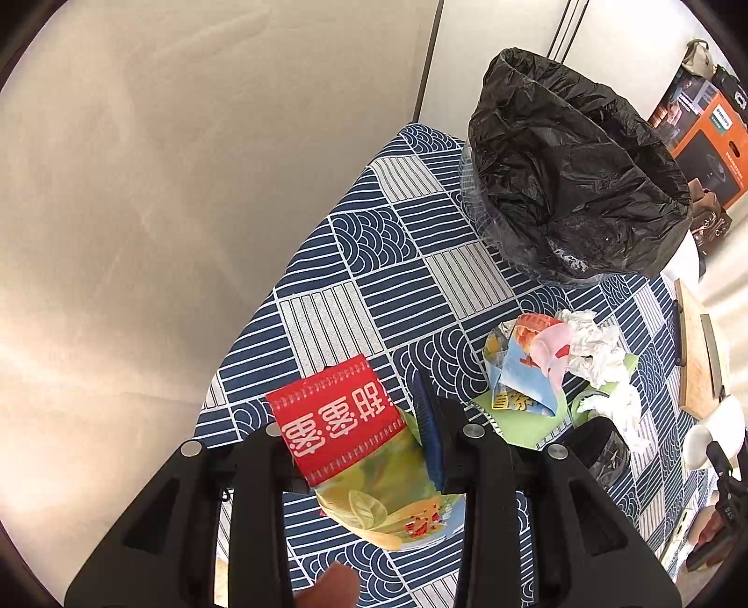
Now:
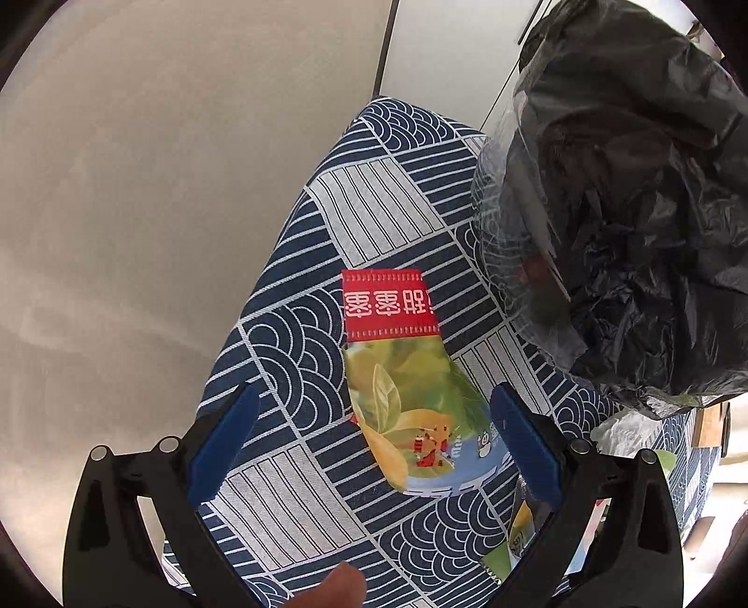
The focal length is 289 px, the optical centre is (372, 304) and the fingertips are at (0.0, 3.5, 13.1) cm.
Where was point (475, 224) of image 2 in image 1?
[461, 189]
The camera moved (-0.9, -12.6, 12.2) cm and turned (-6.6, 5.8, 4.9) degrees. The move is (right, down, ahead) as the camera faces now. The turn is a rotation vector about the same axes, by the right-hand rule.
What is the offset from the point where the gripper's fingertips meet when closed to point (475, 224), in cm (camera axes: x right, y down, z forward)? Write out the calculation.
In image 1: (461, 189)
Lens distortion: too large to triangulate
Estimated depth ≈ 18.4 cm
Right of the camera ≈ 7.0 cm
Down from the camera ≈ -5.5 cm
Offset = (right, down, depth) − fingertips = (7.0, -5.5, 18.4) − (0.0, 3.5, 13.1) = (7.0, -9.0, 5.3) cm
Would closing now pinch that exact spot? no
